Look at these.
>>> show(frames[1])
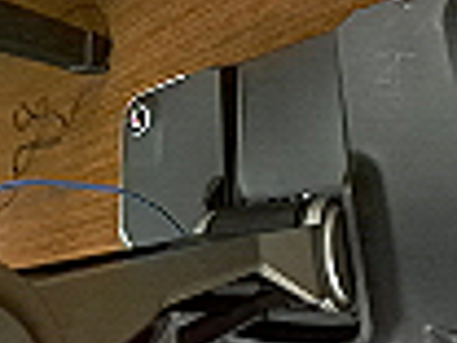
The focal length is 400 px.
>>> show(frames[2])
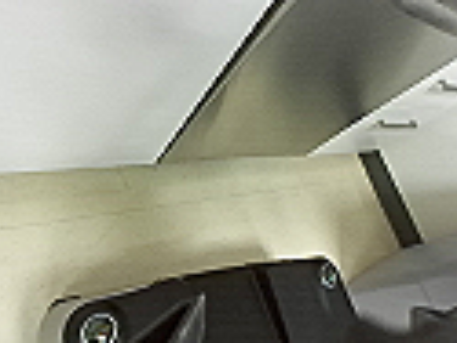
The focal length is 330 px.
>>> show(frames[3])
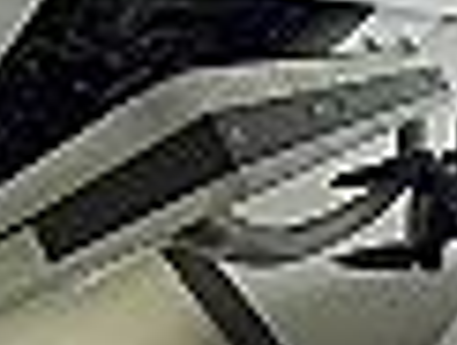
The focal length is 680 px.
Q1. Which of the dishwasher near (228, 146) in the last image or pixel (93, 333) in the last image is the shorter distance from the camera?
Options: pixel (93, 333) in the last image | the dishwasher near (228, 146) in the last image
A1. the dishwasher near (228, 146) in the last image

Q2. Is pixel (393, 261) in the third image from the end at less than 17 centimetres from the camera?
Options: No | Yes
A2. No

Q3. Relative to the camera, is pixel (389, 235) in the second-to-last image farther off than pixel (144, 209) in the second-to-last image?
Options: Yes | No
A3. Yes

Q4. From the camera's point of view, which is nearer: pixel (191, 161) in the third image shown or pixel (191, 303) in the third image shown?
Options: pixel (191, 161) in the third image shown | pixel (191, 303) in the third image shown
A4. pixel (191, 161) in the third image shown

